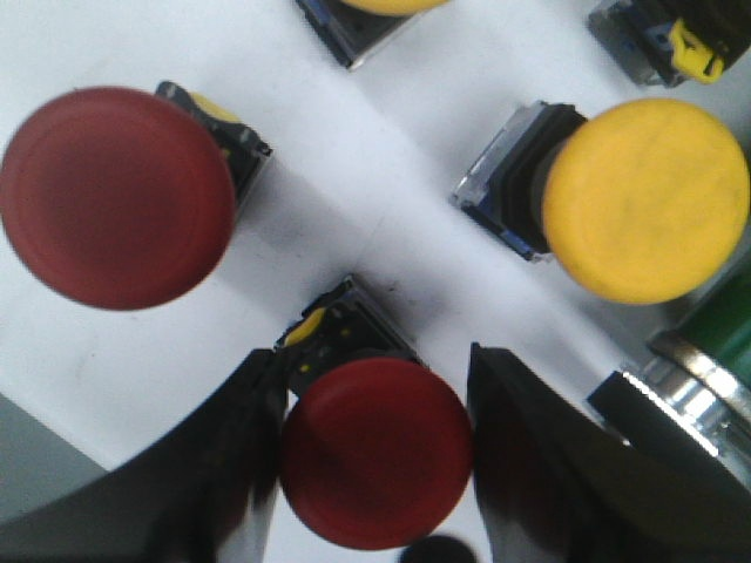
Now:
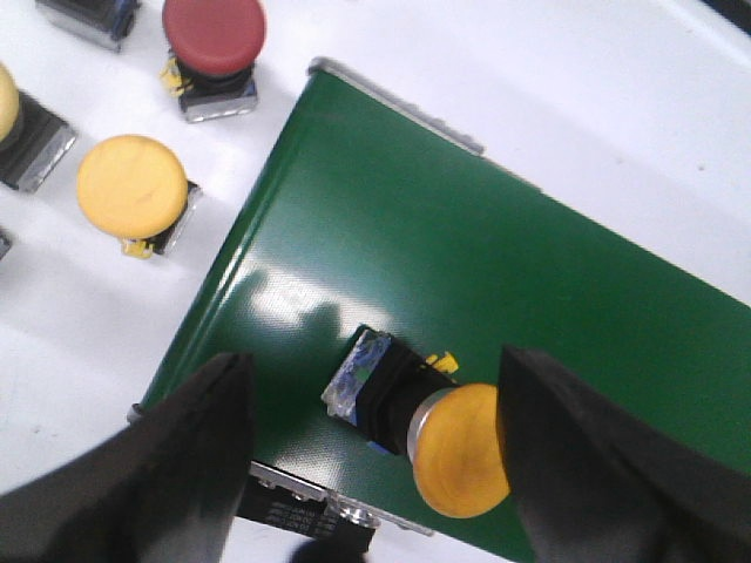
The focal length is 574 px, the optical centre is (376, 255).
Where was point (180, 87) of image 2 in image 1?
out of view
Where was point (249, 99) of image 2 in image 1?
out of view
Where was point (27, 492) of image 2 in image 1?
on the gripper
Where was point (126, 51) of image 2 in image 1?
out of view
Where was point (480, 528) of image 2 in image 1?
out of view
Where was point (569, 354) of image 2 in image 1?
out of view
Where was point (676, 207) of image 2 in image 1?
out of view
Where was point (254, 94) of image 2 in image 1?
out of view
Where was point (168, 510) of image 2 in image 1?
on the gripper
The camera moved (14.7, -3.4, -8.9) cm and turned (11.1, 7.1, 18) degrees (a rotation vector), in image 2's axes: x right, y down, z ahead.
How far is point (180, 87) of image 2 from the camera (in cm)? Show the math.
Same point in image 1: out of view, so can't triangulate
Estimated depth ~ 25.2 cm
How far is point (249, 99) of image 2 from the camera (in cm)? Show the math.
Same point in image 1: out of view, so can't triangulate
Estimated depth ~ 27.3 cm
